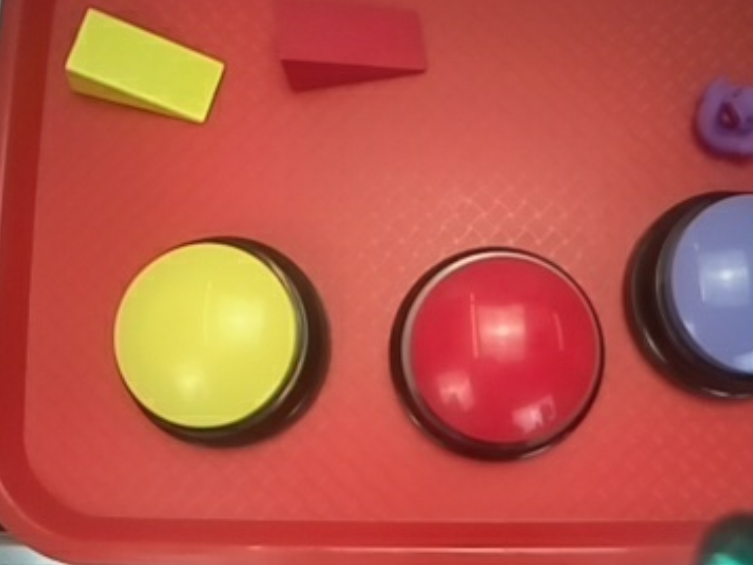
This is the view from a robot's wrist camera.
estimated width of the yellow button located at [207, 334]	7.1 cm
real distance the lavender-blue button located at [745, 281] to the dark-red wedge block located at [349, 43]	18.7 cm
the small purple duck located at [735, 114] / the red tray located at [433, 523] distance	21.2 cm
